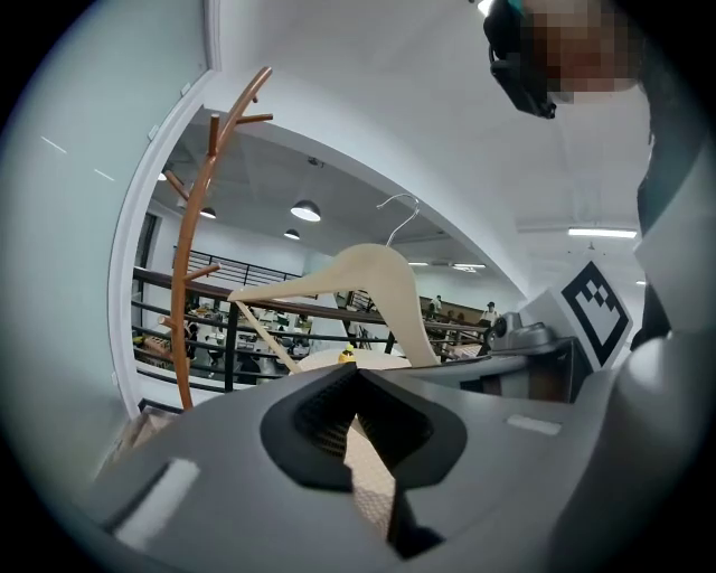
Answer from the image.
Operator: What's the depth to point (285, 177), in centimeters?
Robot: Somewhere near 385.3 cm.
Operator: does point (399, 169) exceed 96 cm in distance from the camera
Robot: yes
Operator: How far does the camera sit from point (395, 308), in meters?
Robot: Around 0.139 m.
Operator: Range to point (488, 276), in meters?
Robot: About 5.650 m from the camera.
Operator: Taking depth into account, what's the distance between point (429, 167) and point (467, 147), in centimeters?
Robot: They're about 92.8 cm apart.
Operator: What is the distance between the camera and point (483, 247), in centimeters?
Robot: 222.3 cm or so.
